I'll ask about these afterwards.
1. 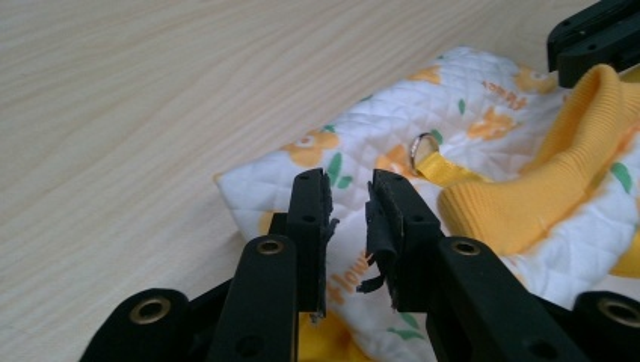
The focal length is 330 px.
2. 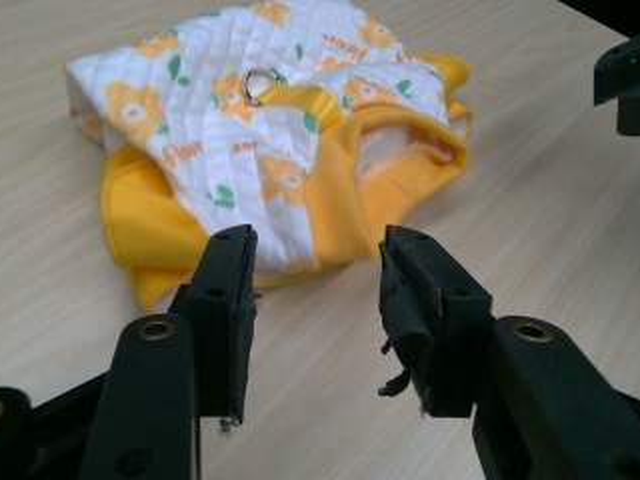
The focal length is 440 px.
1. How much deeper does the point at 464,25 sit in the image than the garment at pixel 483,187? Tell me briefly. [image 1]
181 mm.
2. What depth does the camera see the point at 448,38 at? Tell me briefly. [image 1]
262 mm, roughly.
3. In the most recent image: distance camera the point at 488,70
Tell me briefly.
Looks like 351 mm.
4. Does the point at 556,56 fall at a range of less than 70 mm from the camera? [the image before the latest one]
No
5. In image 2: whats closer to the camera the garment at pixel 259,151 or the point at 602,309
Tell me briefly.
Looks like the garment at pixel 259,151.
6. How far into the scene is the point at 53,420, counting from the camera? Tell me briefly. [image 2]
Looks like 60 mm.
